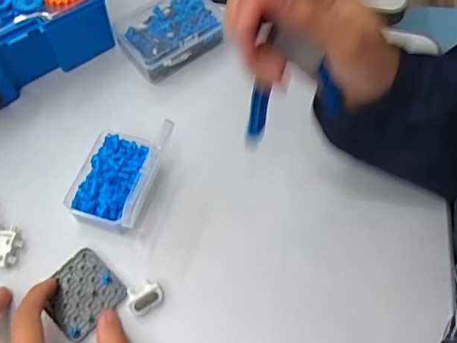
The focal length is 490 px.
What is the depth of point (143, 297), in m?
0.352
